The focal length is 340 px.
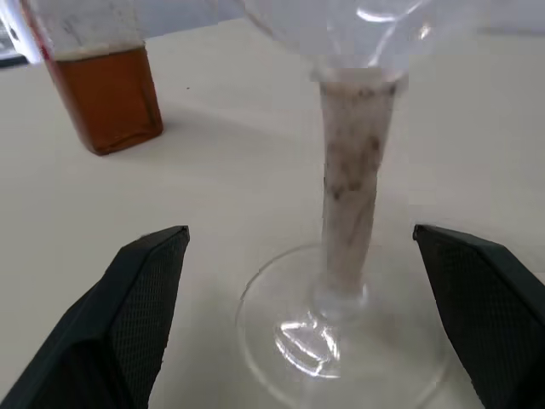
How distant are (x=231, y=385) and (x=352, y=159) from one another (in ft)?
0.24

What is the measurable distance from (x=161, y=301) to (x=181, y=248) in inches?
0.75

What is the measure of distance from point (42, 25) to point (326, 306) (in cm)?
21.1

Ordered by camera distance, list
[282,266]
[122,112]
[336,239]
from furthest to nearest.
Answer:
[122,112]
[282,266]
[336,239]

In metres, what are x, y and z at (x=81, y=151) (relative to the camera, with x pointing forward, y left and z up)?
(0.247, 0.138, 0.040)

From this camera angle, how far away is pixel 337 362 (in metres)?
0.10

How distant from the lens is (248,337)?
4.36 inches

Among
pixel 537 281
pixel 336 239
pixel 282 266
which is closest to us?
pixel 537 281

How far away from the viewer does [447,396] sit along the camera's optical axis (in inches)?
3.61

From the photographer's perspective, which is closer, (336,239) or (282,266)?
(336,239)

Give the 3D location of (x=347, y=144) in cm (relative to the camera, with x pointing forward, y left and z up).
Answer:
(7.5, -1.8, 1.3)

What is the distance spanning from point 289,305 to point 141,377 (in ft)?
0.20

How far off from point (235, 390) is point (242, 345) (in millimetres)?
15

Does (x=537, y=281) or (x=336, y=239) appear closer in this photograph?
(x=537, y=281)

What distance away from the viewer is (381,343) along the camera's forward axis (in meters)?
0.10

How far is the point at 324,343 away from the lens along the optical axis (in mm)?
107

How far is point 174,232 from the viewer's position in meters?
0.09

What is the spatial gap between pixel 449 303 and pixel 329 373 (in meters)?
0.04

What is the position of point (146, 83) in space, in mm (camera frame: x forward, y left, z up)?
(231, 85, 84)

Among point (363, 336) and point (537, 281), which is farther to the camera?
point (363, 336)

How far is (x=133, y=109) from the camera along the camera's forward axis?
0.757ft

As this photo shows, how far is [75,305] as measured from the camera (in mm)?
62

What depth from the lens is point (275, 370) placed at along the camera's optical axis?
102mm
